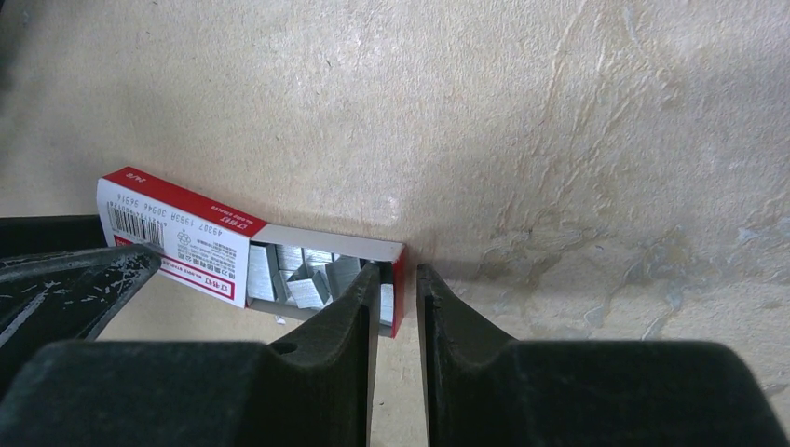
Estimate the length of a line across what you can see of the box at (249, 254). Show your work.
Actual size ≈ 13.0 cm
Edge pixels: (98, 212), (402, 298)
Size in the image = √((402 − 98)² + (298 − 212)²) = 316 px
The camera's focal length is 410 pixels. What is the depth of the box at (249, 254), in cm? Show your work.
Depth = focal length × actual size / size in the image = 410 × 13.0 / 316 = 16.9 cm
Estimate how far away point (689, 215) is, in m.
0.119
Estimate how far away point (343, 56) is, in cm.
12.5
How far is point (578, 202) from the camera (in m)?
0.127
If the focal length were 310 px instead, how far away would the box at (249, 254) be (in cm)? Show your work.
Depth = focal length × actual size / size in the image = 310 × 13.0 / 316 = 12.8 cm
